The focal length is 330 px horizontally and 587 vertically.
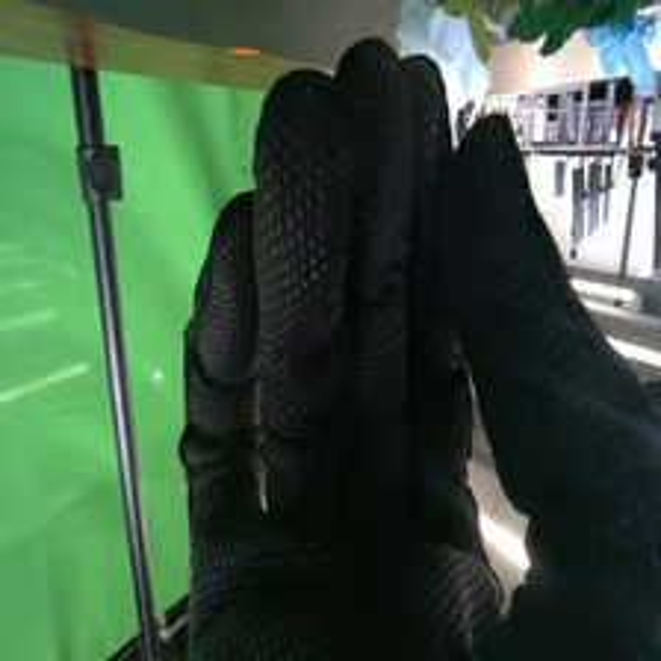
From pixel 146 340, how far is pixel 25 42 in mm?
999

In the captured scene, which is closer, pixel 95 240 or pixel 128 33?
pixel 128 33

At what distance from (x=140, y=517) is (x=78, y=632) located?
106.2 cm

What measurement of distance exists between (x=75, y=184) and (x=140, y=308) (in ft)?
0.887

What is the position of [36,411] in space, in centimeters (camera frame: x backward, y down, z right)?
(-96.0, 13.6, -86.3)

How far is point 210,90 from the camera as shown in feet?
3.884

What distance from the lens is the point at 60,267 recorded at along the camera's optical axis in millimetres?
950

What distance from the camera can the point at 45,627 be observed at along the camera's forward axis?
3.458 ft

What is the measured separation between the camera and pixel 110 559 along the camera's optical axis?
1160 mm

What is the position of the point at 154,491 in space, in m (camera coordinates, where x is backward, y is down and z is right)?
(-1.237, 0.343, -0.667)

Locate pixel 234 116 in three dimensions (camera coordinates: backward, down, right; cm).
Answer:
(-125.7, -45.1, -37.5)

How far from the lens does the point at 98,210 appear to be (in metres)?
0.338

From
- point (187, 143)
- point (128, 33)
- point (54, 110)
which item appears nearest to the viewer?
point (128, 33)

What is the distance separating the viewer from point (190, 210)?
3.872ft

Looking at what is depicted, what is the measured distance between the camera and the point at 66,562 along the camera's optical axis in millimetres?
1068

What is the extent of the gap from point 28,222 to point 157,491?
0.637m

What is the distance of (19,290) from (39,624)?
1.979 feet

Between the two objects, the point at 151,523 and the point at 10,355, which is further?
the point at 151,523

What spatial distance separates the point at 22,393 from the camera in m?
0.931

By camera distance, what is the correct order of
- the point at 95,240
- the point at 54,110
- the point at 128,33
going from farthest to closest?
the point at 54,110
the point at 95,240
the point at 128,33

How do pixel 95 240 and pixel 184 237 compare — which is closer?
pixel 95 240

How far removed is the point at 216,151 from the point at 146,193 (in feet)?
0.863

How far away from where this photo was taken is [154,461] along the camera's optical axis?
1.219 metres
